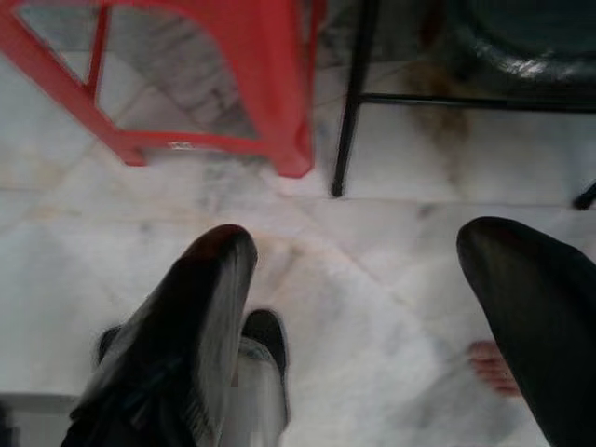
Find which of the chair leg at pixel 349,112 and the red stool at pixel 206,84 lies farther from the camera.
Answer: The red stool
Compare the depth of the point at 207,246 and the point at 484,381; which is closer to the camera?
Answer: The point at 207,246
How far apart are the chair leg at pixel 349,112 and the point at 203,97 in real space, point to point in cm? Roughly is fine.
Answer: 30 centimetres
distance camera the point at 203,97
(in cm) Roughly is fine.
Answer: 66 centimetres
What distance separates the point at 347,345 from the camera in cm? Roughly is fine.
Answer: 62 centimetres
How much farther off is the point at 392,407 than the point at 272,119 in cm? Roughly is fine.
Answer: 15 centimetres
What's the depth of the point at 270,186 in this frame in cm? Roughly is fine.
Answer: 65 centimetres
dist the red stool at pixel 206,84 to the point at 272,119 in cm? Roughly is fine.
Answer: 28 centimetres
